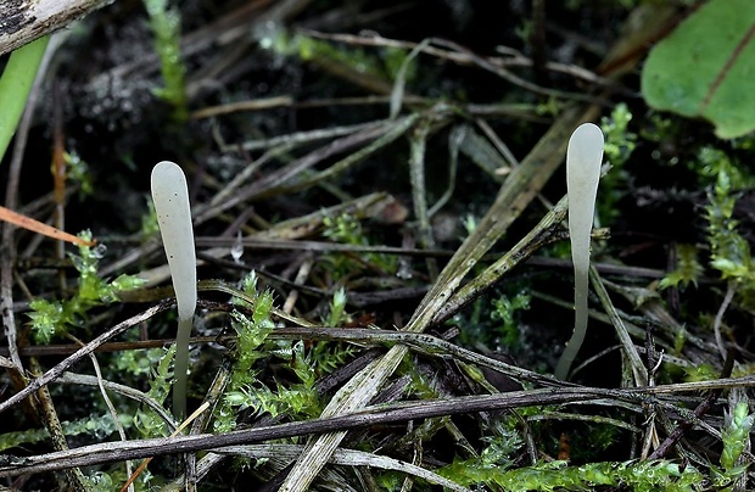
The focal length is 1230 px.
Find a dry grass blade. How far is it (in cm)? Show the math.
Position in the image: (445, 288)
Opposite edges: (284, 488), (591, 108)
Span in pixels = √((591 − 284)² + (488 − 108)²) = 489 px
Actual span ≈ 5.5 cm
Distance from the camera = focal length × actual span / span in pixels = 1230 × 5.5 / 489 = 13.8 cm
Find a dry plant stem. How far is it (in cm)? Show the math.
Position in the image: (297, 168)
Opposite edges: (195, 219), (412, 117)
Span in pixels = √((412 − 195)² + (219 − 117)²) = 240 px
Actual span ≈ 3.1 cm
Distance from the camera = focal length × actual span / span in pixels = 1230 × 3.1 / 240 = 15.9 cm
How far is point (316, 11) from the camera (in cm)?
19.1
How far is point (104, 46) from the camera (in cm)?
18.4
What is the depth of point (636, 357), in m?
0.13
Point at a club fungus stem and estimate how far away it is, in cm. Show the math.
Position in the image: (580, 225)
Opposite edges: (563, 379), (587, 123)
Span in pixels = √((587 − 563)² + (379 − 123)²) = 257 px
Actual span ≈ 2.4 cm
Distance from the camera = focal length × actual span / span in pixels = 1230 × 2.4 / 257 = 11.5 cm
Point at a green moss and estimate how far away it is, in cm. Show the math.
Position in the image: (82, 297)
Opposite edges: (34, 336), (104, 252)
Span in pixels = √((104 − 34)² + (336 − 252)²) = 109 px
Actual span ≈ 1.2 cm
Distance from the camera = focal length × actual span / span in pixels = 1230 × 1.2 / 109 = 13.5 cm
